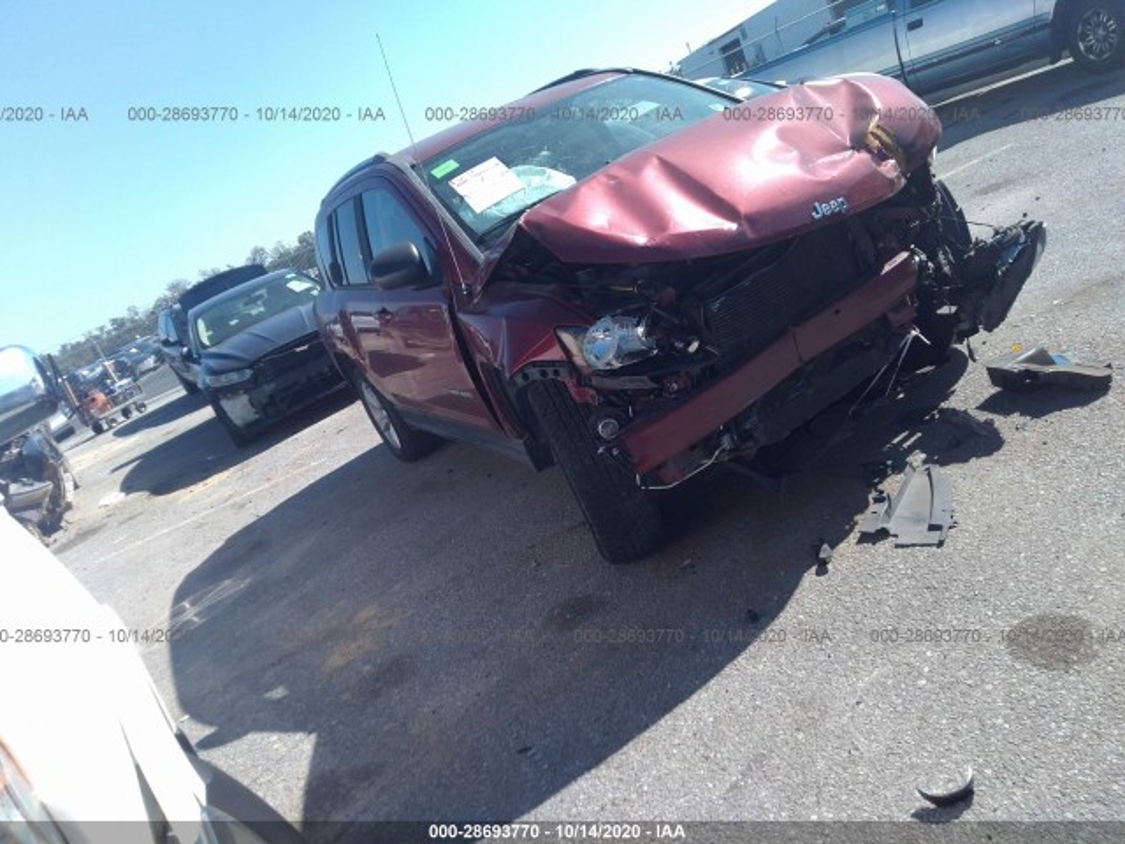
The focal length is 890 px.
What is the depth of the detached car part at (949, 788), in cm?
220.3
